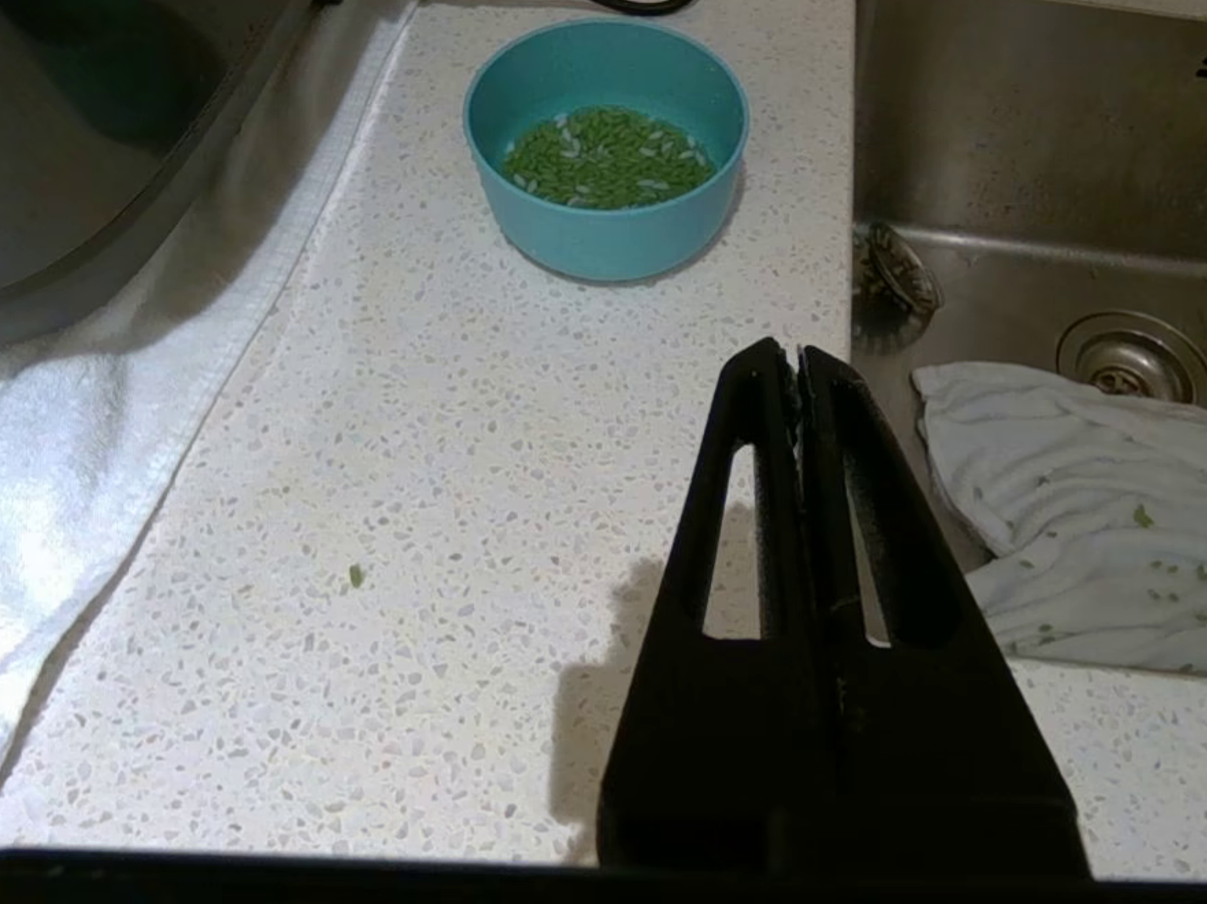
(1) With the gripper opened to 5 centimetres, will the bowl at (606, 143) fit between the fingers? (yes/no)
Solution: No.
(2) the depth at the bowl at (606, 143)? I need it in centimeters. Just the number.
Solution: 38
